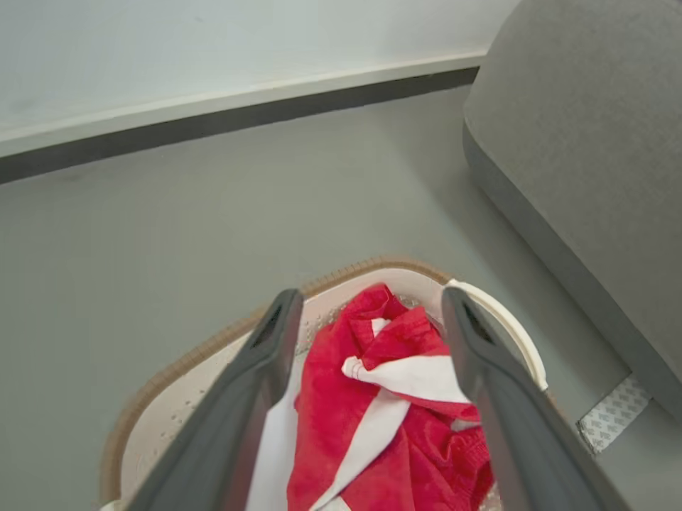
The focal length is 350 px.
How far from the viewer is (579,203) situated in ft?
1.198

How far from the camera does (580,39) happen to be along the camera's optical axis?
1.055ft

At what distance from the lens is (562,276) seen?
43.7 cm

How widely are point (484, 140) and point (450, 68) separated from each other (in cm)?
30.9

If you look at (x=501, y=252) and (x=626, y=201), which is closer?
(x=626, y=201)

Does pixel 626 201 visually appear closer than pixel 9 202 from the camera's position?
Yes

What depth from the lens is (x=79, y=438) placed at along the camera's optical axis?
1.122 feet

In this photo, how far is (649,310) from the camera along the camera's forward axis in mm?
330

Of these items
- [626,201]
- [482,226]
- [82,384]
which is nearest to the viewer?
[626,201]

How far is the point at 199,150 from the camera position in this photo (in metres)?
0.562

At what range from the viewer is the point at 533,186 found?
0.415m

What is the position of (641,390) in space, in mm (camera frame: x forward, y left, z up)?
(418, -403, -181)

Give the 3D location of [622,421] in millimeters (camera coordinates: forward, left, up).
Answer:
(397, -358, -211)

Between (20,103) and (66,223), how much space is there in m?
0.149

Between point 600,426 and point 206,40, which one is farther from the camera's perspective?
point 206,40

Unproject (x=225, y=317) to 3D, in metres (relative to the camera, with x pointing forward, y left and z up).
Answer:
(0.423, 0.138, -0.075)

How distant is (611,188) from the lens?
0.328m

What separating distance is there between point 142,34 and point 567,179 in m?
0.527

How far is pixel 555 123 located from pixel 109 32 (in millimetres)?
516

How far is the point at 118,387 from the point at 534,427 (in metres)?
0.429

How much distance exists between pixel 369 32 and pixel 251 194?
0.323 m

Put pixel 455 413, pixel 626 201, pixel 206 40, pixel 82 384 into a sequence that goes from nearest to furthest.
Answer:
1. pixel 455 413
2. pixel 626 201
3. pixel 82 384
4. pixel 206 40

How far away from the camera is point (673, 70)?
0.267 m
